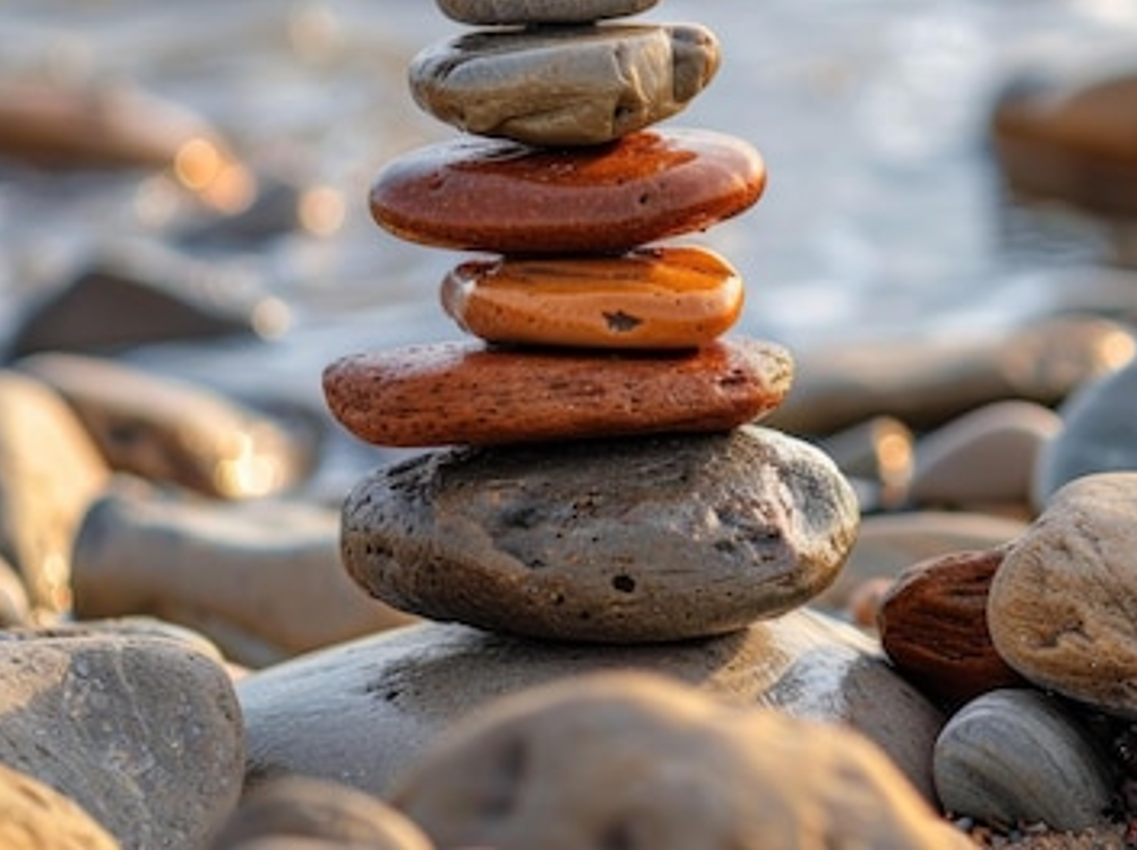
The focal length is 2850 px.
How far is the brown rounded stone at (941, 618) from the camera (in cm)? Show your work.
Edges: (937, 556), (957, 706)
Actual span ≈ 24.5 cm
Apparent span = √((957 − 937)² + (706 − 556)²) = 151 px
Distance = focal length × actual span / apparent span = 2850 × 24.5 / 151 = 462.4 cm
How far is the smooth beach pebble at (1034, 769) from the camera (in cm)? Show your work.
Edges: (931, 772), (1109, 773)
Actual span ≈ 26.2 cm
Apparent span = √((1109 − 931)² + (773 − 772)²) = 178 px
Distance = focal length × actual span / apparent span = 2850 × 26.2 / 178 = 419.5 cm
